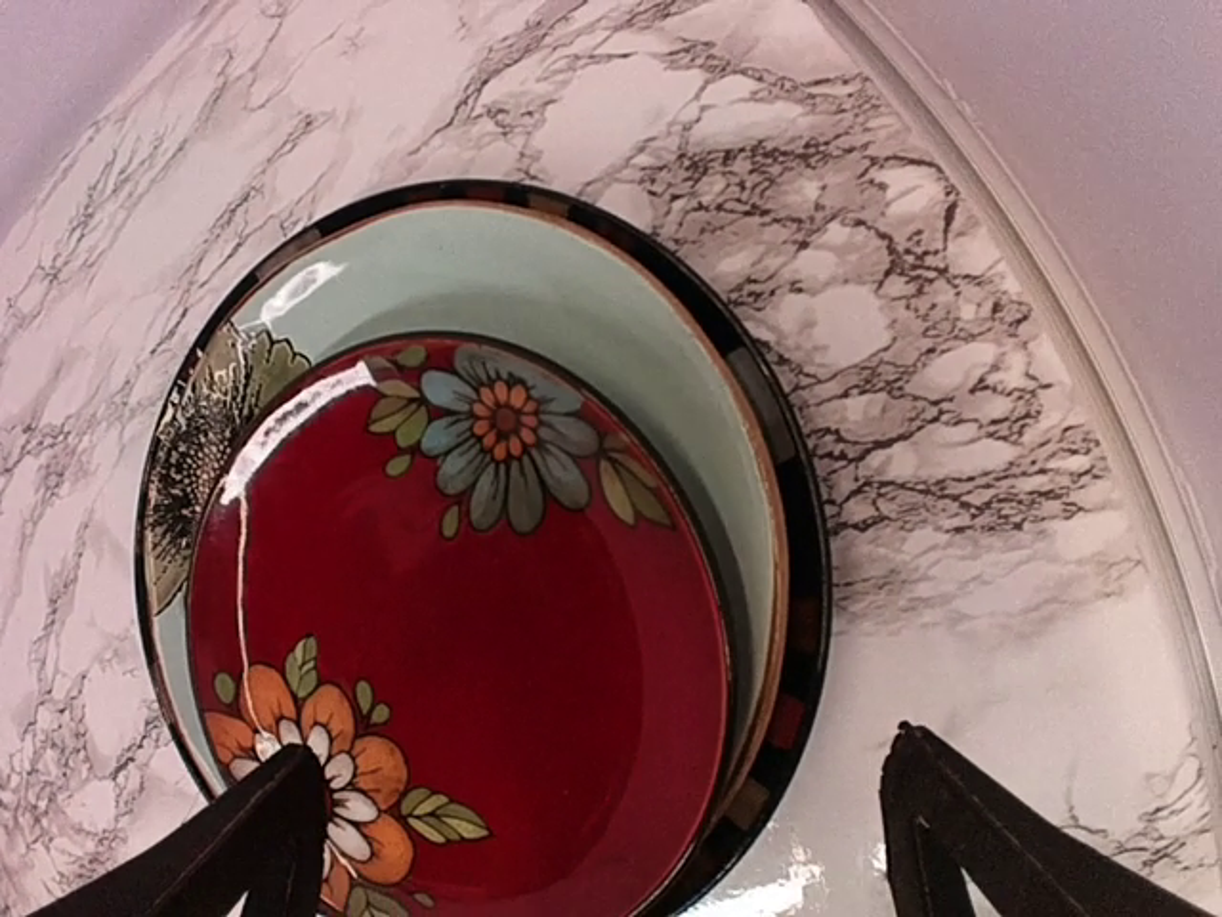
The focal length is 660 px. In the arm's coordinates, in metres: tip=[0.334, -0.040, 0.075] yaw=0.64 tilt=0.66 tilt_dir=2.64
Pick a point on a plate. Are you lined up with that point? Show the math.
Plate: pixel (455, 562)
Going straight down, the gripper lands at: (661, 720)
Error right in the image ≈ -0.051 m
Error up in the image ≈ 0.034 m
Image right, in the arm's axes = (cos(yaw), sin(yaw)) = (cos(0.64), sin(0.64)) = (0.802, 0.597)
Image up, in the arm's axes = (-sin(yaw), cos(yaw)) = (-0.597, 0.802)
Move = error right · image right + error up · image up = -0.051 · (0.802, 0.597) + 0.034 · (-0.597, 0.802) = (-0.061, -0.003) m
Target = tip + move = (0.334, -0.040) + (-0.061, -0.003) = (0.273, -0.043) m
Length of the move = √((-0.061)² + (-0.003)²) = 0.061 m
Lined up (within 0.02 m)? 0.061 ≥ 0.02, so no
